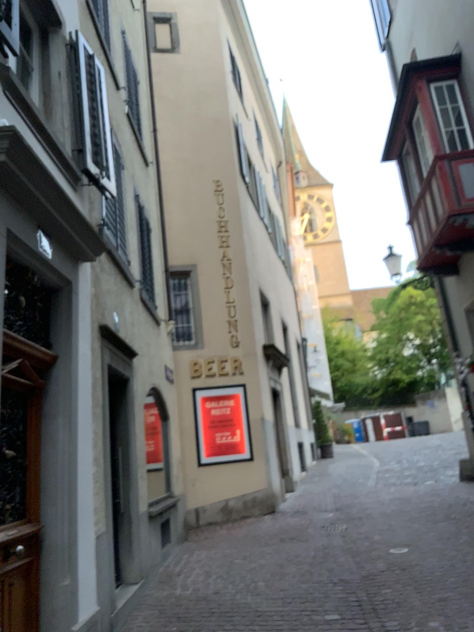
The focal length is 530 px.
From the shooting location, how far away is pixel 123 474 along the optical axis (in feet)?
15.8

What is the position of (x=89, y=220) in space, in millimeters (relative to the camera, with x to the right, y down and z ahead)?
(-1135, -720, 4047)

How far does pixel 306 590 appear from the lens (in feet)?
15.6

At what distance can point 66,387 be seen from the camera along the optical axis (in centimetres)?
356

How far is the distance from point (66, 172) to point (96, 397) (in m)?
1.68

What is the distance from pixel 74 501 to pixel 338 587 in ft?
8.62

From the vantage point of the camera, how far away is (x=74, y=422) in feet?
11.7

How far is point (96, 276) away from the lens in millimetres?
4383

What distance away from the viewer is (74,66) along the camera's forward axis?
4.41 m

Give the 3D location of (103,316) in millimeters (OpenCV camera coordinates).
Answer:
(-1165, 15, 4613)

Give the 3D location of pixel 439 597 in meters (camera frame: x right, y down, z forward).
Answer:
(1.63, 2.29, 4.29)

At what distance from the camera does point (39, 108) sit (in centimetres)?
403

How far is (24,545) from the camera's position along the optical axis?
9.68 feet

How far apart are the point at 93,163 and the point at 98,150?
0.56 feet

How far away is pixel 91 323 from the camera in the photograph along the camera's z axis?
398 centimetres
